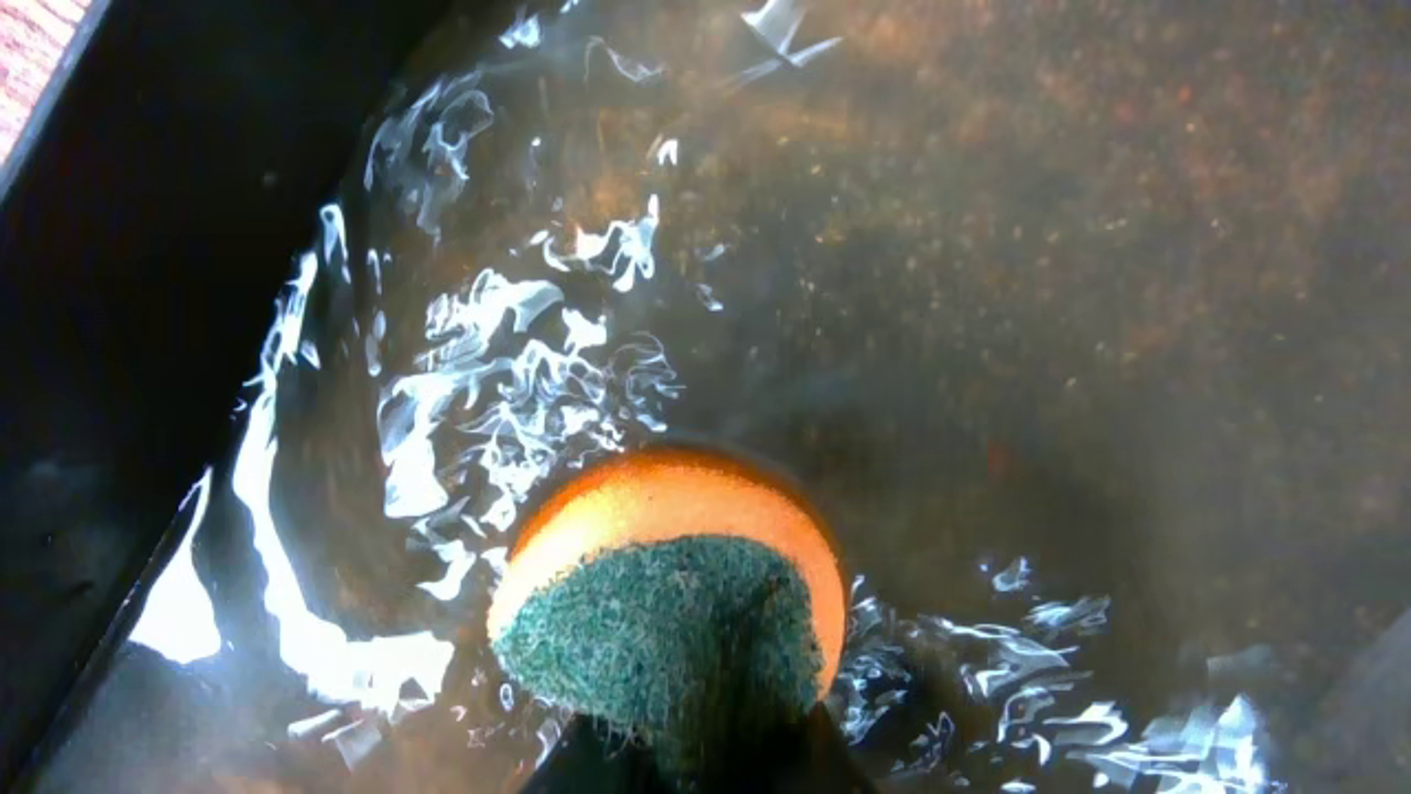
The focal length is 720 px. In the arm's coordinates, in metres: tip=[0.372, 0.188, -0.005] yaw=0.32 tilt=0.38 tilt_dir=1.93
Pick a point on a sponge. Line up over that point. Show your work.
Sponge: at (660, 607)
Going straight down, the gripper lands at: (698, 644)
Error right in the picture ≈ -0.004 m
Error up in the picture ≈ 0.011 m
Picture right, in the arm's axes = (cos(yaw), sin(yaw)) = (cos(0.32), sin(0.32)) = (0.949, 0.315)
Picture up, in the arm's axes = (-sin(yaw), cos(yaw)) = (-0.315, 0.949)
Move = error right * picture right + error up * picture up = -0.004 * (0.949, 0.315) + 0.011 * (-0.315, 0.949) = (-0.007, 0.009) m
New position = tip + move = (0.372, 0.188) + (-0.007, 0.009) = (0.365, 0.197) m
Length of the move = sqrt((-0.007)^2 + 0.009^2) = 0.011 m
Lined up before the move (within 0.02 m)? 0.011 < 0.02, so yes
